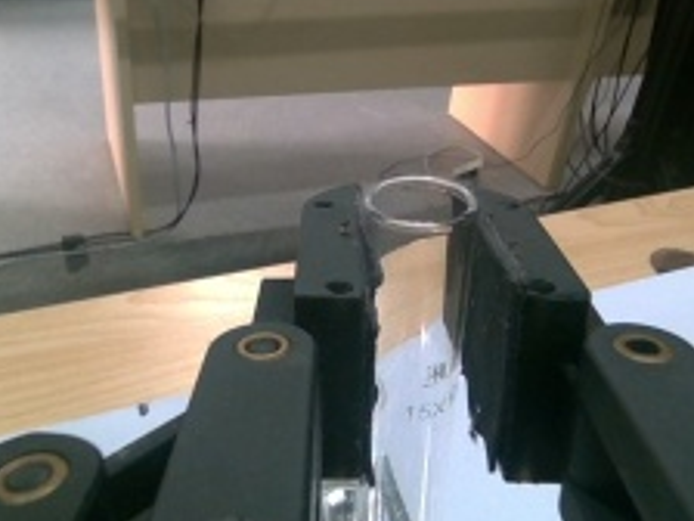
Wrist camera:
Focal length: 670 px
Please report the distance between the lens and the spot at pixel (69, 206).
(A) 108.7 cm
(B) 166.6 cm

(B)

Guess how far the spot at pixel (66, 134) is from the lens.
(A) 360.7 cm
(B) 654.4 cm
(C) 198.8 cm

(C)

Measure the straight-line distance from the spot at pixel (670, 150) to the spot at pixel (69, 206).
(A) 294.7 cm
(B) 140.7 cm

(B)

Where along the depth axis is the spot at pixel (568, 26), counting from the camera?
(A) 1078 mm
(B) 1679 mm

(B)

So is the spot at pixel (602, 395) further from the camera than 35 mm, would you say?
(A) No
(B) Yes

(B)

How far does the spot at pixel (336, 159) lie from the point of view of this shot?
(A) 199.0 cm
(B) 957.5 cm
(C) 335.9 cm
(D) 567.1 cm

(A)

